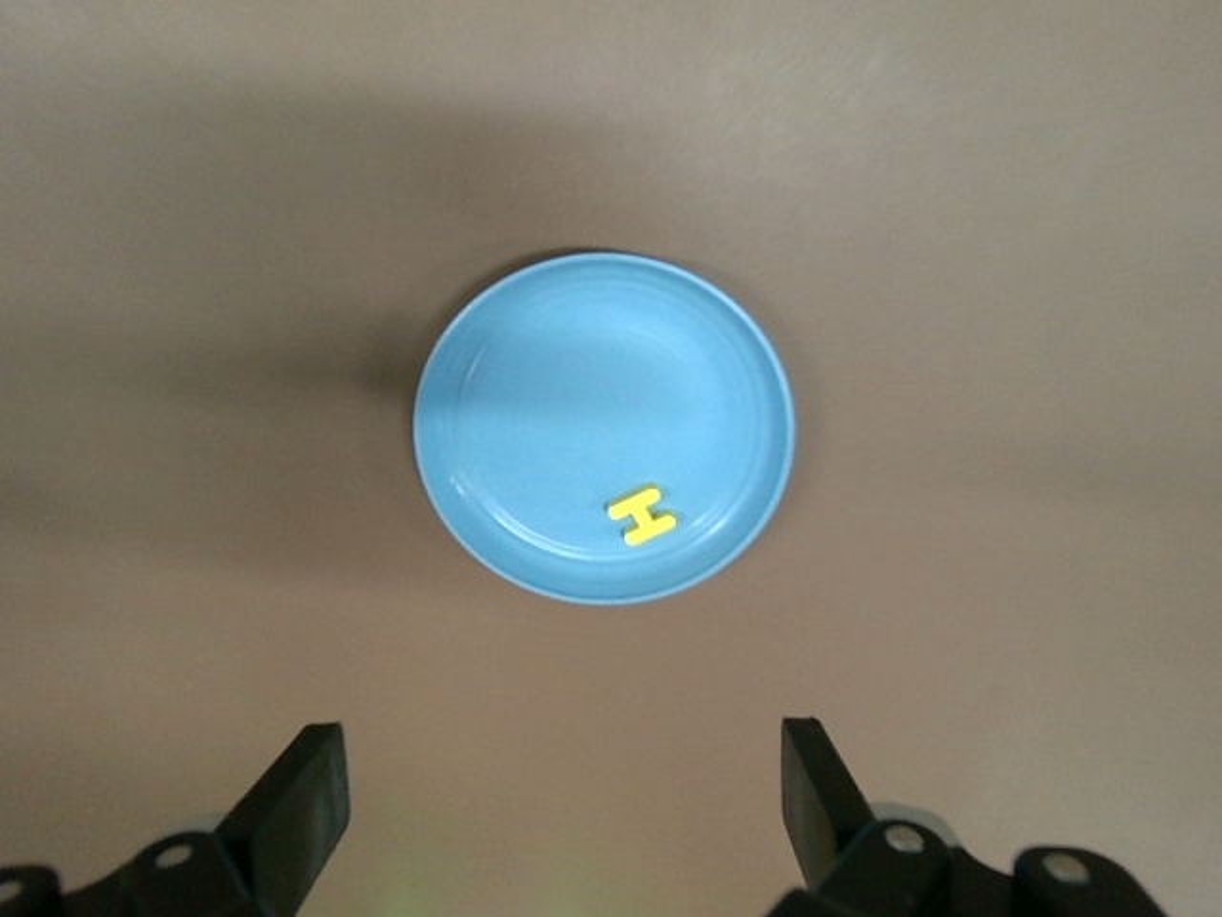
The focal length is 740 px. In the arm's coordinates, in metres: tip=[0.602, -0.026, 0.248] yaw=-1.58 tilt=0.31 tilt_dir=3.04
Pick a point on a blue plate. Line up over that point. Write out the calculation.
Blue plate: pixel (604, 405)
Where the gripper would land: (601, 380)
Error right in the image ≈ 0.001 m
Error up in the image ≈ -0.014 m
Image right, in the arm's axes = (cos(yaw), sin(yaw)) = (cos(-1.58), sin(-1.58)) = (-0.009, -1.000)
Image up, in the arm's axes = (-sin(yaw), cos(yaw)) = (1.000, -0.009)
Move = error right × image right + error up × image up = 0.001 × (-0.009, -1.000) + (-0.014) × (1.000, -0.009) = (-0.014, -0.001) m
Target = tip + move = (0.602, -0.026) + (-0.014, -0.001) = (0.588, -0.027) m
Distance to move = √((-0.014)² + (-0.001)²) = 0.014 m
Already lined up (within 0.02 m)? 0.014 < 0.02, so yes
